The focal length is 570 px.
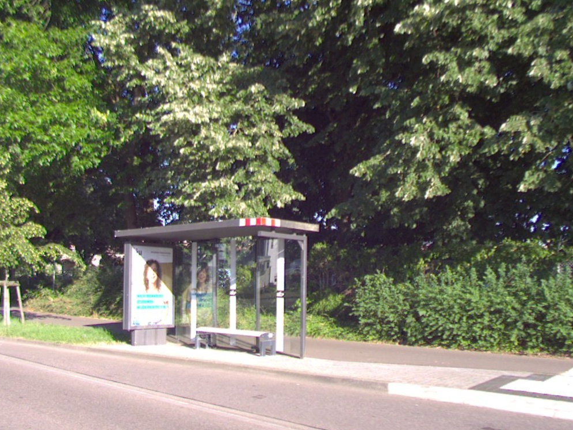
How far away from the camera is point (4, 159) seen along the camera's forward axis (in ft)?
47.0

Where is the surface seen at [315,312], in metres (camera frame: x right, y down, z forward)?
(0.78, 2.61, 15.80)

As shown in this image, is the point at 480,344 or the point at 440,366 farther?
the point at 480,344

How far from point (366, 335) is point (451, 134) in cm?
475

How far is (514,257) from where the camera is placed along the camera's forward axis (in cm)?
1290

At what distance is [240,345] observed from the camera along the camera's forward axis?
12327mm

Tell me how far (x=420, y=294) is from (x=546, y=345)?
8.84 ft

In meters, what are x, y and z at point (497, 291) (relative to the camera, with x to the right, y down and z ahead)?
(4.23, 1.52, 11.84)

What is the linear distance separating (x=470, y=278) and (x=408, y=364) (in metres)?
3.26

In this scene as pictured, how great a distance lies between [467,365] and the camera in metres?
9.71

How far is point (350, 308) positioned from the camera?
15.0 m

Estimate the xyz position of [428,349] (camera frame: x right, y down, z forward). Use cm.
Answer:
(297, 273, 1210)

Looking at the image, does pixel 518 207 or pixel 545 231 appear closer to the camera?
pixel 545 231

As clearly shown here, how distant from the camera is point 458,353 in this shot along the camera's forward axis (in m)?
11.3

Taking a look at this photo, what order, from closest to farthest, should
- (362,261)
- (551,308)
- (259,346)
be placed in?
(551,308) → (259,346) → (362,261)

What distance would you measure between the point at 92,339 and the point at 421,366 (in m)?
7.85

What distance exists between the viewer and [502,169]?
14.7m

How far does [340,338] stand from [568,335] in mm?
4816

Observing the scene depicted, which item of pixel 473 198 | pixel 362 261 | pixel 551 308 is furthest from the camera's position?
pixel 362 261

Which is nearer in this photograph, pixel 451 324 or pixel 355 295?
pixel 451 324

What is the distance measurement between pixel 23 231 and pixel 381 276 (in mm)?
9929

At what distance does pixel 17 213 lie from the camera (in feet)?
52.5

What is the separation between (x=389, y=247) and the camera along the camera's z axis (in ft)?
48.8
